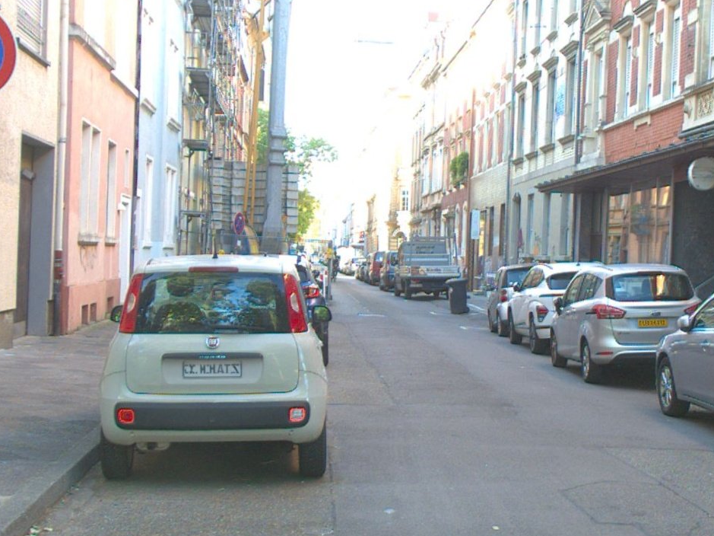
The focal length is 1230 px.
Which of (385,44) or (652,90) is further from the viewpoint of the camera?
(385,44)

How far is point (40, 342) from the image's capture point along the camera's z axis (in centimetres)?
1938

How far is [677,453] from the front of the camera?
1053 cm

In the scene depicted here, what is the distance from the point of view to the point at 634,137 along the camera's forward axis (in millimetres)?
30078

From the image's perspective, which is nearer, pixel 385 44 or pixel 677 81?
pixel 677 81

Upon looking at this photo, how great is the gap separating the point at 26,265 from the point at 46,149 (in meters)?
1.82

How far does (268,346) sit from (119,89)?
18.8m

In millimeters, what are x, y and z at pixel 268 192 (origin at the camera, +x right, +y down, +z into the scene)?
(-2950, -2395, 40841)

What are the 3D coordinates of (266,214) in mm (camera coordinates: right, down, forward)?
(-3004, -1687, 40962)

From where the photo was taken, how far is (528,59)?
4538 centimetres

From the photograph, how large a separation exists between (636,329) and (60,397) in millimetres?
7921

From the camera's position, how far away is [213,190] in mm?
42421

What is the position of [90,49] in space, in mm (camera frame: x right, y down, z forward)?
(-4670, -3628, 21730)

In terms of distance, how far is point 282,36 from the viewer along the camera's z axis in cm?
4057

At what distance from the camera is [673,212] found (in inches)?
988

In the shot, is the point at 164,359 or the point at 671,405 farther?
the point at 671,405

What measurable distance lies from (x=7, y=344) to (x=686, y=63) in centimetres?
1573

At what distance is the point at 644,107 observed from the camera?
97.4 feet

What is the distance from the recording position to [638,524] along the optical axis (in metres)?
7.35

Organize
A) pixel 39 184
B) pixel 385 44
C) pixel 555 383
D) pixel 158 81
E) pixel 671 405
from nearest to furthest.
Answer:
pixel 671 405
pixel 555 383
pixel 39 184
pixel 158 81
pixel 385 44

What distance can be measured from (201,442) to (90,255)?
1476 cm

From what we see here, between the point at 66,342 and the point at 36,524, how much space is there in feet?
41.7

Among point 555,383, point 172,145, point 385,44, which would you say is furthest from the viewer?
point 385,44
